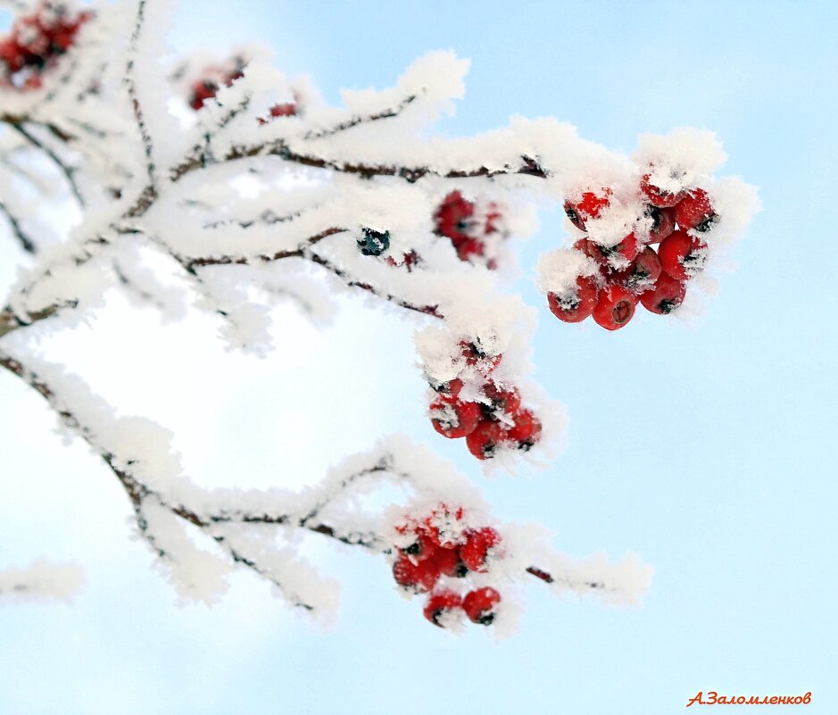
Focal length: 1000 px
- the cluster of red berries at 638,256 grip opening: 3.4 centimeters
